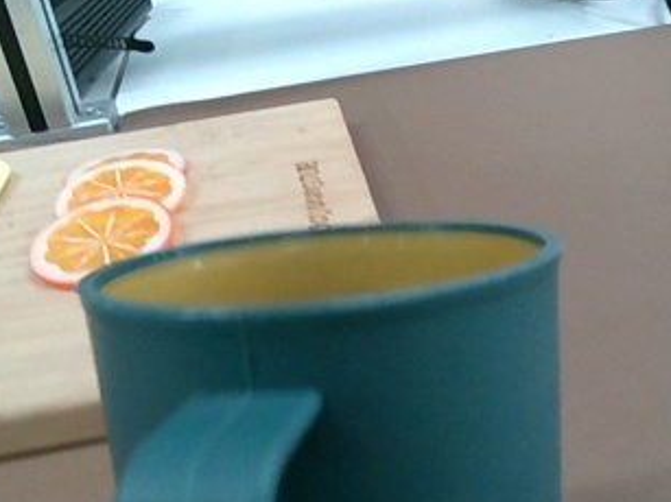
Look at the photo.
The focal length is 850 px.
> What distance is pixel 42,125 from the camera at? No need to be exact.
52 centimetres
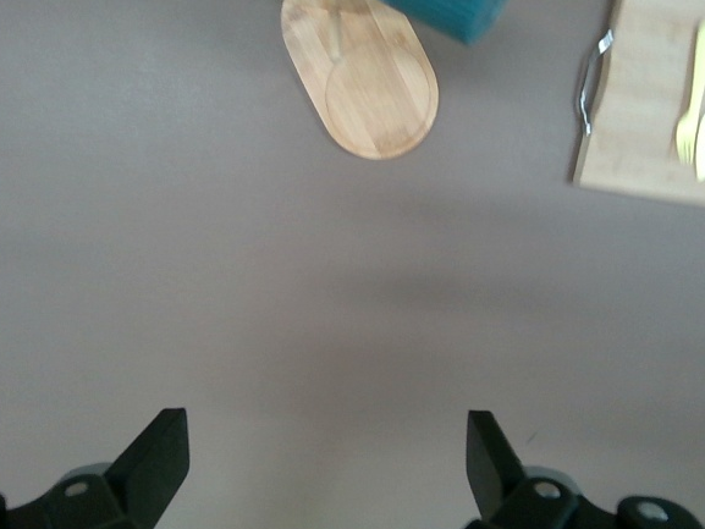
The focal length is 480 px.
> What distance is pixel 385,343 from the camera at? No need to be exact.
61 centimetres
